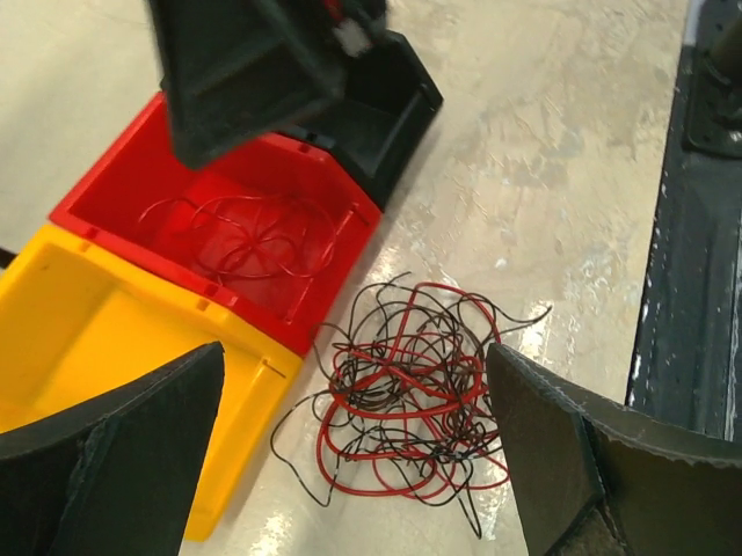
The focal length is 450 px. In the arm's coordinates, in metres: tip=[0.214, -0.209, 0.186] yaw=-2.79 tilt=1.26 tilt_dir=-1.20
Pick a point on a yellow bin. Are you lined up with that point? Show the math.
Yellow bin: pixel (88, 321)
Where the gripper would land if lowered straight down: (375, 419)
Offset right in the picture ≈ -0.215 m
Offset up in the picture ≈ 0.069 m
Picture right, in the arm's axes = (cos(yaw), sin(yaw)) = (cos(-2.79), sin(-2.79)) = (-0.939, -0.344)
Picture up, in the arm's axes = (-sin(yaw), cos(yaw)) = (0.344, -0.939)
Move = offset right × picture right + offset up × picture up = -0.215 × (-0.939, -0.344) + 0.069 × (0.344, -0.939) = (0.226, 0.009) m
New position = tip + move = (0.214, -0.209) + (0.226, 0.009) = (0.440, -0.200) m
Distance to move = √(0.226² + 0.009²) = 0.226 m
Lined up (within 0.02 m)? 0.226 ≥ 0.02, so no
